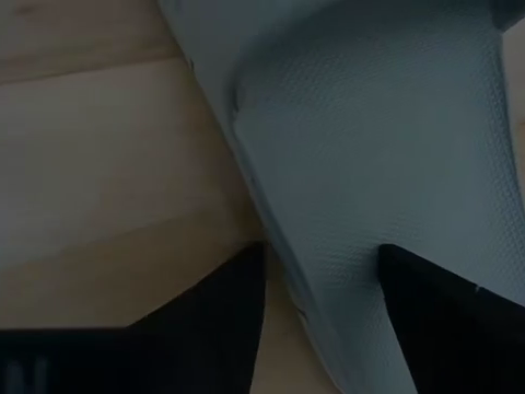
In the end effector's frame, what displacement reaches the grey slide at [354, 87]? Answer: right: 11 mm, up: 51 mm, forward: 23 mm
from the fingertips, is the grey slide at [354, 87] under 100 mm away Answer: yes
